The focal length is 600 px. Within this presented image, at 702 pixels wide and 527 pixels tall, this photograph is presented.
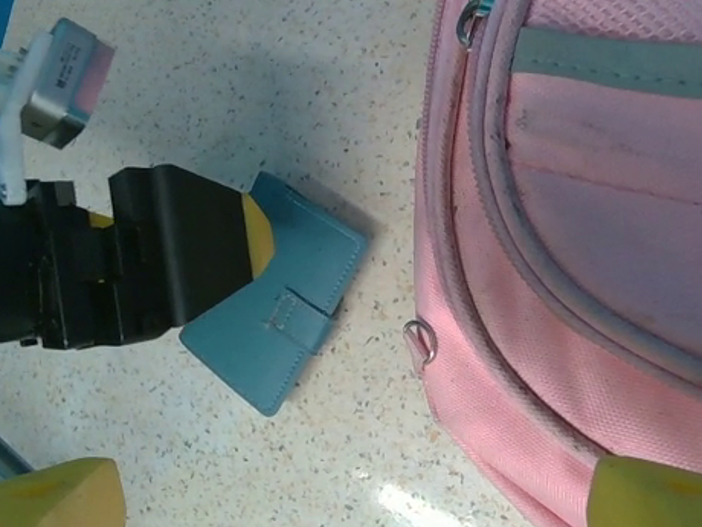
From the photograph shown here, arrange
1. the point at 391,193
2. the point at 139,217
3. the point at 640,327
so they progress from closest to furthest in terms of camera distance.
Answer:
the point at 640,327 < the point at 139,217 < the point at 391,193

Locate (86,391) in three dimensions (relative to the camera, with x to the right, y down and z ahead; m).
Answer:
(-0.177, 0.086, 0.396)

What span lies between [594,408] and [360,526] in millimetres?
186

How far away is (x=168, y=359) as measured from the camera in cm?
35.9

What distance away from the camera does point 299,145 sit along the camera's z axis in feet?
1.055

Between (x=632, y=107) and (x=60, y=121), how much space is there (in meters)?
0.202

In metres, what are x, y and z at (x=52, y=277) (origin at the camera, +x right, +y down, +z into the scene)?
(-0.104, 0.005, 0.206)

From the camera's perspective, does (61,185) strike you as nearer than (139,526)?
Yes

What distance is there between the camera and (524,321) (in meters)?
0.137

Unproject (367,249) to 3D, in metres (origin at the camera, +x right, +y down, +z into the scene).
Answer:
(0.008, -0.007, 0.295)

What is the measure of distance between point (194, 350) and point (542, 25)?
256 millimetres

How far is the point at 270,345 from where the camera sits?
30.3 centimetres

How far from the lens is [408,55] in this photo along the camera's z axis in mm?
293

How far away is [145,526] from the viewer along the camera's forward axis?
0.358 metres

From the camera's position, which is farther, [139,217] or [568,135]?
[139,217]

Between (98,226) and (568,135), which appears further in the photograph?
(98,226)

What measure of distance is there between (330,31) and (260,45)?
0.048 metres

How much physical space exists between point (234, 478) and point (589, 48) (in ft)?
0.939

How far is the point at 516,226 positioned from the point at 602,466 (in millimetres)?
50

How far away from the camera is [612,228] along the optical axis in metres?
0.115

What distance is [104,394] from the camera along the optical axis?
38.6 centimetres

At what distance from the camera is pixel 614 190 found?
116mm

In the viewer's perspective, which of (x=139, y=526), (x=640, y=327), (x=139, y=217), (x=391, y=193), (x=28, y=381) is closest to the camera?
(x=640, y=327)
